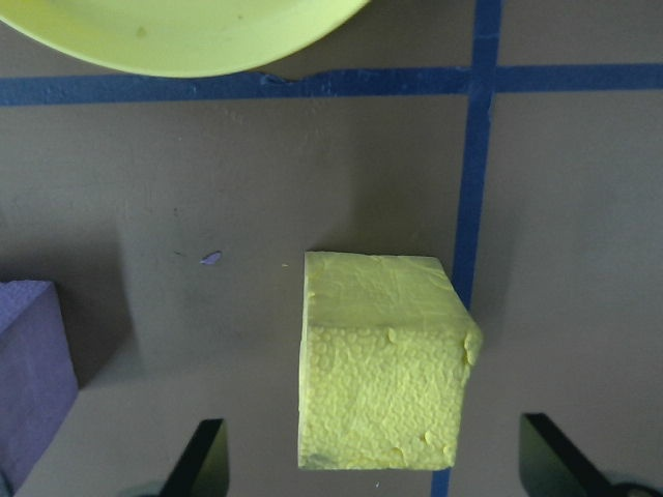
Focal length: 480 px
The z-distance from the camera to point (139, 199) is 19.3 centimeters.
Seen from the camera, the purple block at (30, 382) lies at a depth of 18.5 centimeters.
The straight-line distance between point (335, 110) and the purple block at (30, 382) is 15.8 centimeters.
The distance between the camera and the yellow plate at (186, 30) comes out to 16.2 centimeters.
Point (335, 110) lies at roughly 18.4 centimeters from the camera.
